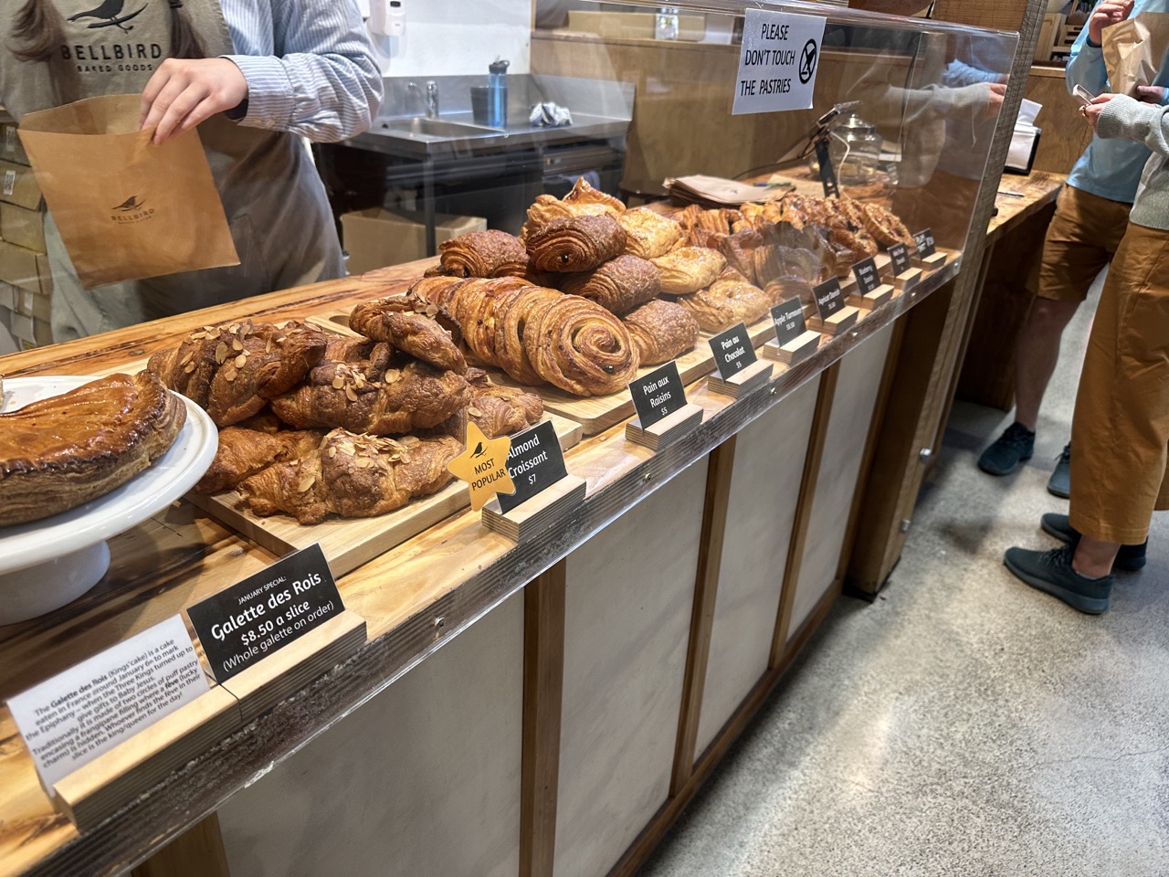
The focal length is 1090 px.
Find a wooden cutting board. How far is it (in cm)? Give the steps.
Position in the image: (351, 533)
Opposite edges: (221, 523), (579, 438)
Size in the image = sqrt((579 - 221)^2 + (523 - 438)^2) = 368 px
True size ≈ 27.7 cm
Distance from the camera = focal length * true size / size in the image = 1090 * 27.7 / 368 = 82.0 cm
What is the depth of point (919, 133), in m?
1.665
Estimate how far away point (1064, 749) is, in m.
1.773
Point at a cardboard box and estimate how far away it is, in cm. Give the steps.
Position in the image: (396, 237)
Opposite edges: (343, 243), (487, 222)
Size in the image = sqrt((487 - 343)^2 + (243 - 222)^2) = 146 px
True size ≈ 33.8 cm
Distance from the camera = focal length * true size / size in the image = 1090 * 33.8 / 146 = 252.3 cm
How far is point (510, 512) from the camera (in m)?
0.859
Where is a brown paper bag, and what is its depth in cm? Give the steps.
Position in the image: (126, 193)
Opposite edges: (28, 113), (222, 266)
Size in the image = sqrt((222 - 28)^2 + (266 - 113)^2) = 247 px
True size ≈ 23.9 cm
Distance from the camera = focal length * true size / size in the image = 1090 * 23.9 / 247 = 105.5 cm
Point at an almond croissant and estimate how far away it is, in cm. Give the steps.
Position in the image: (353, 476)
Opposite edges: (243, 497), (460, 450)
Size in the image = sqrt((460 - 243)^2 + (497 - 450)^2) = 222 px
True size ≈ 17.0 cm
Distance from the camera = focal length * true size / size in the image = 1090 * 17.0 / 222 = 83.5 cm
